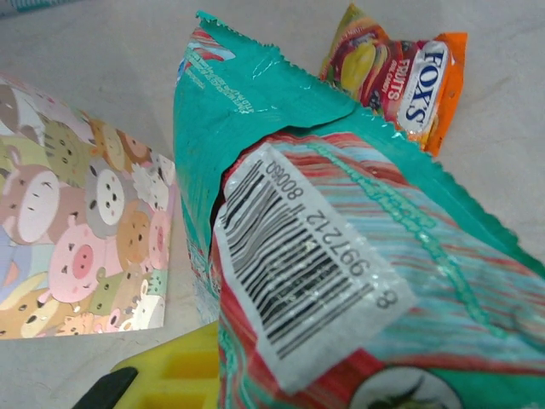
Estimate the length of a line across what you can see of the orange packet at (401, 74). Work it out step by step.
Real size ≈ 14.6 cm
Endpoints: (331, 45), (458, 98)
Apparent size = sqrt((458 - 331)^2 + (98 - 45)^2) = 138 px
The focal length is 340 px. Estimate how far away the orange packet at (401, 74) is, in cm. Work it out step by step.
Distance from the camera = focal length * real size / apparent size = 340 * 14.6 / 138 = 36.0 cm
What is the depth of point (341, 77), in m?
0.365
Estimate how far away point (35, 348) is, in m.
0.449
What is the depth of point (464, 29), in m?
0.378
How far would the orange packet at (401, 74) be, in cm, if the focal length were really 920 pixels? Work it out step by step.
Distance from the camera = focal length * real size / apparent size = 920 * 14.6 / 138 = 97.3 cm
